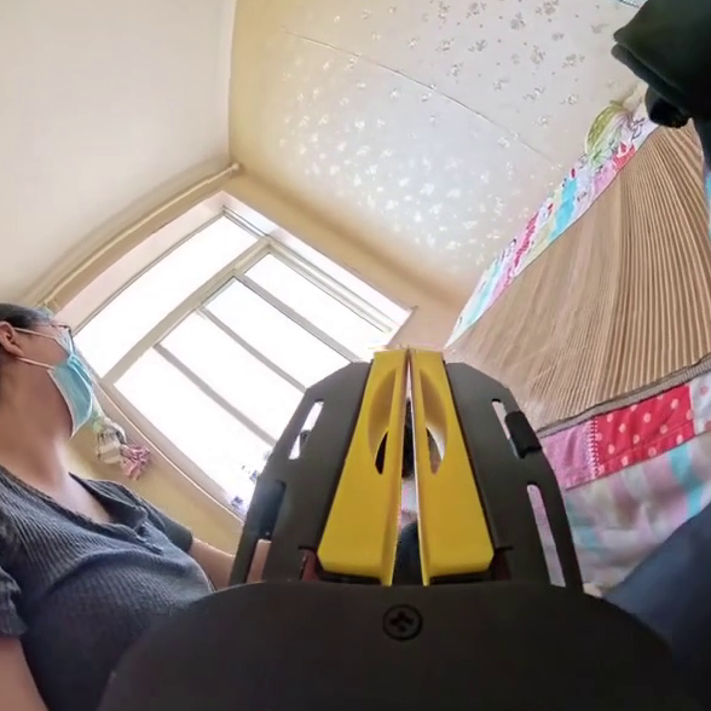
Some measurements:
### Say which is more distant from the camera: the spot at (633, 249) or the spot at (414, 204).
The spot at (414, 204)

### Identify the one closer to the camera: the spot at (654, 486) or the spot at (439, 322).
The spot at (654, 486)

### how far away is the spot at (633, 249) from the spot at (445, 208)
1.38m

### What distance separates the spot at (445, 208) from the camera?
1.61m

